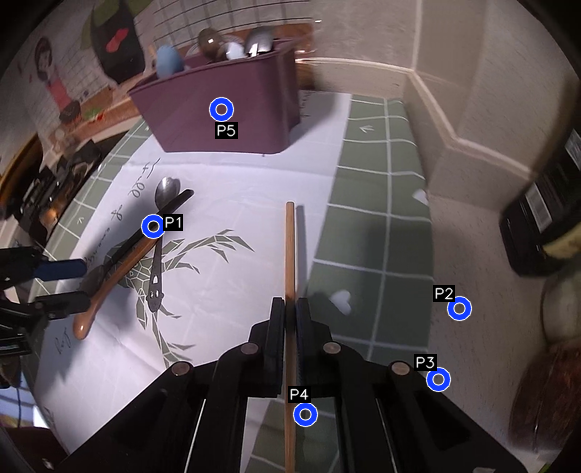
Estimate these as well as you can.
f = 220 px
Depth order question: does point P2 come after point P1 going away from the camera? no
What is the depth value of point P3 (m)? 0.101 meters
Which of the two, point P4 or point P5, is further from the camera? point P5
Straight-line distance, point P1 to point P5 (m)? 0.128 meters
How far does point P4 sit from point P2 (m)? 0.125 meters
